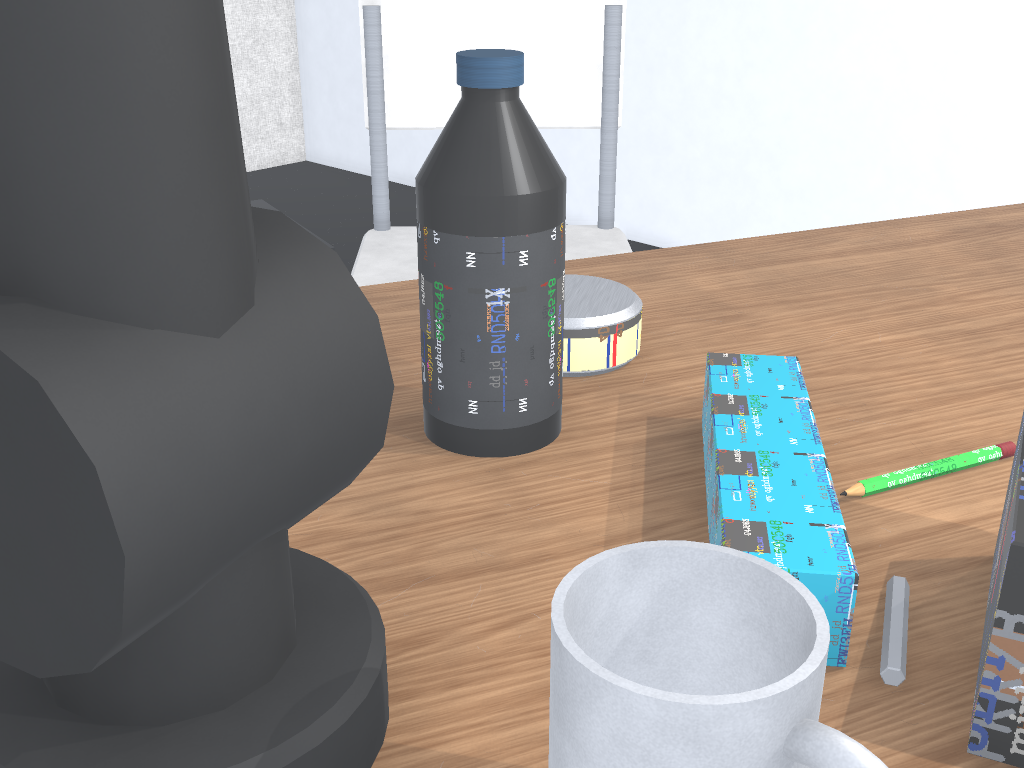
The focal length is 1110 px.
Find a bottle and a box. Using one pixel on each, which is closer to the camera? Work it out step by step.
Bottle: pixel (491, 269), depth ≈ 49.4 cm
Box: pixel (776, 482), depth ≈ 43.0 cm
Comparison: 43.0 < 49.4
Closer to the camera: box
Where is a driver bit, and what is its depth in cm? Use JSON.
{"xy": [895, 632], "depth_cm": 39.4}
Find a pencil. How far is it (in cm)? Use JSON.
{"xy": [931, 470], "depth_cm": 50.9}
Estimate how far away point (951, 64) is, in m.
2.618
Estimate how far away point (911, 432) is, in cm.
55.8
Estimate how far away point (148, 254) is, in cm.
26.2
